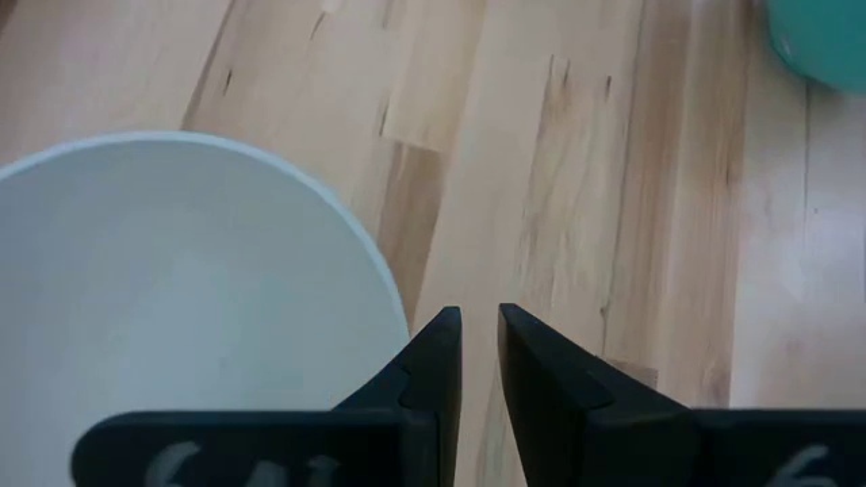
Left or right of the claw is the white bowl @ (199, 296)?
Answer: Left!
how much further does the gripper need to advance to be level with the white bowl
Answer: 0.065 m or so.
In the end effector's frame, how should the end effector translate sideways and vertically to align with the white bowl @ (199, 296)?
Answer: Move the gripper 0.108 m left and 0.025 m down.
